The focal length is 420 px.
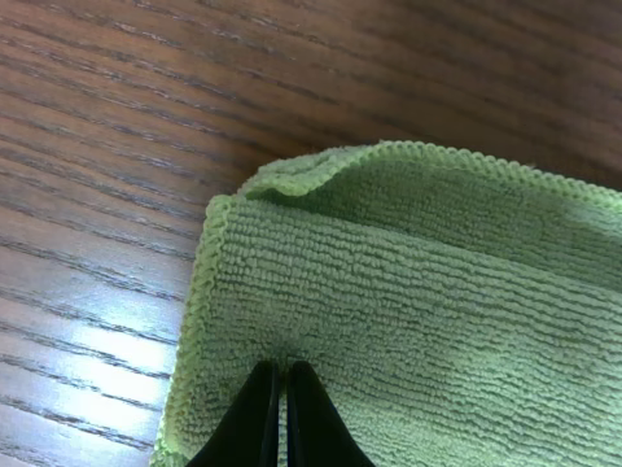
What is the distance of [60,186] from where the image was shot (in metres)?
0.10

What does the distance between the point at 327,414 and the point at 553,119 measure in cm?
9.3

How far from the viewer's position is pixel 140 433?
0.11m

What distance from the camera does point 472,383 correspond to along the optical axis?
107mm

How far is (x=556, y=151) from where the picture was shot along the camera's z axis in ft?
0.37

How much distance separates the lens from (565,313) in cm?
10.9

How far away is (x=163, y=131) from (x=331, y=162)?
41mm

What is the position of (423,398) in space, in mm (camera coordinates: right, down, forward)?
(28, 41, 106)

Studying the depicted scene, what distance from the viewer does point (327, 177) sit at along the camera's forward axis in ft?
0.31

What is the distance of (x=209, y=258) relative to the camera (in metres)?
0.10

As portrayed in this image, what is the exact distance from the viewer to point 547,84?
0.11 meters

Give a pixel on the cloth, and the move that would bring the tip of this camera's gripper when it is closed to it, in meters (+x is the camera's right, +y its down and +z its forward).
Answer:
[446, 299], offset (0.040, -0.018, 0.010)

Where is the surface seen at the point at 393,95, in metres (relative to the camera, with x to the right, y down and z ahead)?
(0.020, -0.034, 0.105)

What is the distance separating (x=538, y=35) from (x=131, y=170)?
4.16 inches

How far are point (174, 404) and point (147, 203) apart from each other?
0.162 feet
